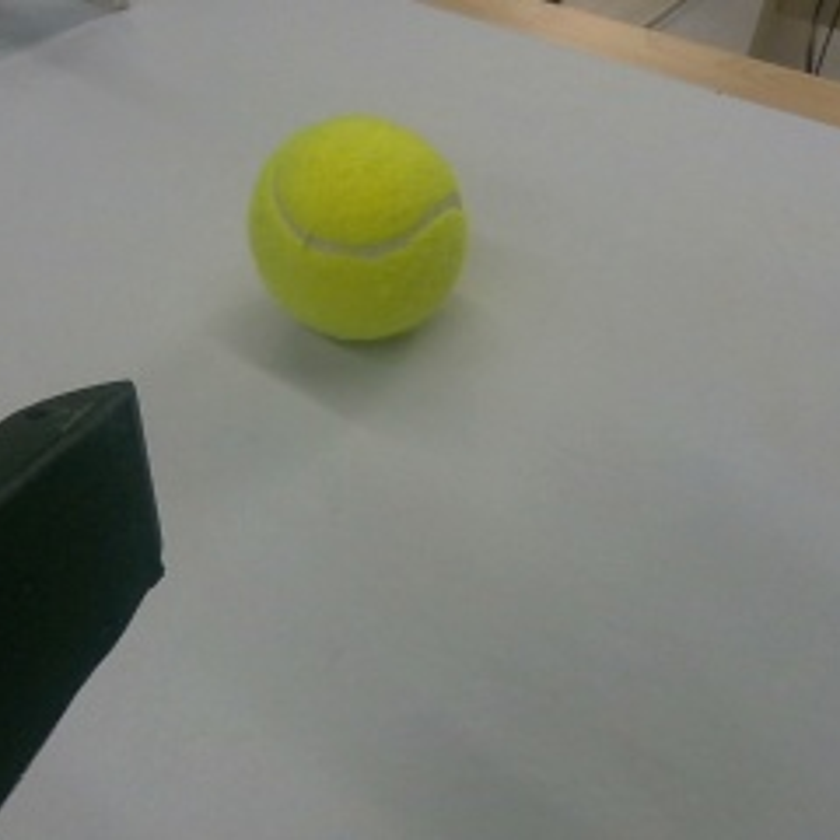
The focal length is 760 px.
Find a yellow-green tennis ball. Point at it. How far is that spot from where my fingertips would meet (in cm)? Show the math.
Where the fingertips would meet: at (535, 463), depth ≈ 11.2 cm
Yellow-green tennis ball: at (355, 208), depth ≈ 20.4 cm
Forward = object depth - fingertip depth = 20.4 - 11.2 = 9.2 cm
Right of the fingertips ≈ -4.1 cm
Down from the fingertips ≈ -6.3 cm
Straight-line distance = √(forward² + right² + down²) = √(9.2² + (-4.1)² + (-6.3)²) = 11.9 cm
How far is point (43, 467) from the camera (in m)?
0.070
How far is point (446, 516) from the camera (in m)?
0.206
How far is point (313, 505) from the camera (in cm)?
20.7
